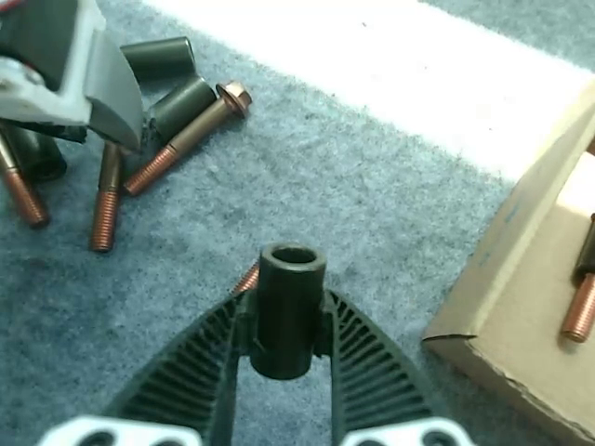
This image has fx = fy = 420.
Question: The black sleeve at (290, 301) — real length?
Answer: About 0.039 metres, I think.

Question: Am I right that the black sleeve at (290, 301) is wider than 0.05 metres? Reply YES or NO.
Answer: NO.

